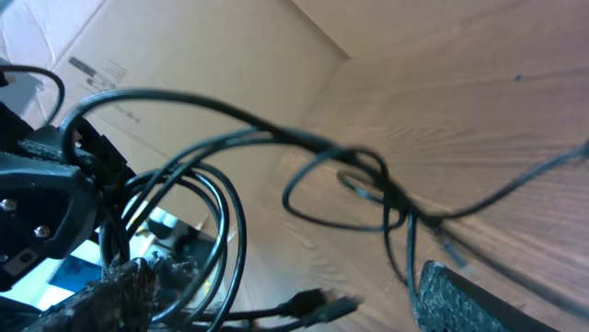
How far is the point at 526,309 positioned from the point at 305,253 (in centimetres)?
38.4

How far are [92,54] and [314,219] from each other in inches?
30.26

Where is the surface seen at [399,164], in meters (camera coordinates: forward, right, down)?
(0.513, 0.185, 0.001)

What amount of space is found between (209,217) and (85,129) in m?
0.816

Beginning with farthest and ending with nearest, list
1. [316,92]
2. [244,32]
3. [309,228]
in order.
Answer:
[316,92], [244,32], [309,228]

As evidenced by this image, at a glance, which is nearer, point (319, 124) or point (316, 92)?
point (319, 124)

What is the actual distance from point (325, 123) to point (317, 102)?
17.5 centimetres

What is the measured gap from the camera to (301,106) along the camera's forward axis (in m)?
1.049

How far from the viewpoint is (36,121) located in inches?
31.70

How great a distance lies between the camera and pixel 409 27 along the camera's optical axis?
0.708 meters

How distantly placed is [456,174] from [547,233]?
13.4 cm

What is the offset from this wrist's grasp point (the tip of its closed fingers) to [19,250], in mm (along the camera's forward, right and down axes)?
(77, -158, 15)

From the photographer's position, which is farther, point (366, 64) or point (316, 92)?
point (316, 92)

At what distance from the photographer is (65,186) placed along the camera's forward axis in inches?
5.42

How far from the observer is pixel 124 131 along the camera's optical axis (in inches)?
34.65

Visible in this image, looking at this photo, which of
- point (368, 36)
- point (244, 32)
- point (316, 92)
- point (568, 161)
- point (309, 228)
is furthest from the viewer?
point (316, 92)

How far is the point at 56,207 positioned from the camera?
16.5cm

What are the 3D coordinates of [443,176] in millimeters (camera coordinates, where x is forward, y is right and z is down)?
(424, 215, 18)

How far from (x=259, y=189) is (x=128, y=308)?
953 millimetres

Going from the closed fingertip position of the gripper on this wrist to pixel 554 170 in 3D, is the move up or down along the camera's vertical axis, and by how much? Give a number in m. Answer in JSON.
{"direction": "up", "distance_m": 0.029}

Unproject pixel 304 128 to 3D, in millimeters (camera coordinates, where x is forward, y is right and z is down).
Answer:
(991, 39, -117)

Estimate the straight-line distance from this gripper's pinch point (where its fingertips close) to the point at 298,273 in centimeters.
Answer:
51.9

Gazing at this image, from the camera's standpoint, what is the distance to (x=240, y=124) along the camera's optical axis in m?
0.988

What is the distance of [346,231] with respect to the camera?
1.751 ft

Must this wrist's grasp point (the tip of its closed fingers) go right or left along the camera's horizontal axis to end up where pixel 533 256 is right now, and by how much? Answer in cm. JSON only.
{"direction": "right", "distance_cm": 23.3}

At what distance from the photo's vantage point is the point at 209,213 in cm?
98.6

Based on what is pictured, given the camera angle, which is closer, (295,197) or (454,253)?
(454,253)
